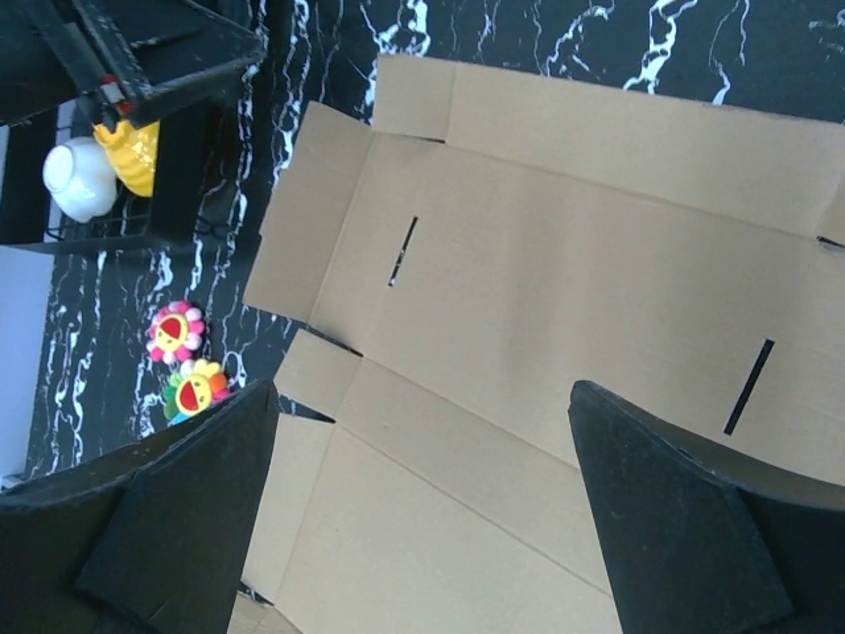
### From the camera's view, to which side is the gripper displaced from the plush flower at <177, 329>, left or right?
right

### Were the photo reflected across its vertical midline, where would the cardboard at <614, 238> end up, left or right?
left

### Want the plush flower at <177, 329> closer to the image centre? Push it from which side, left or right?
left

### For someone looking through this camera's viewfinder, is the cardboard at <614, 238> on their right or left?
right

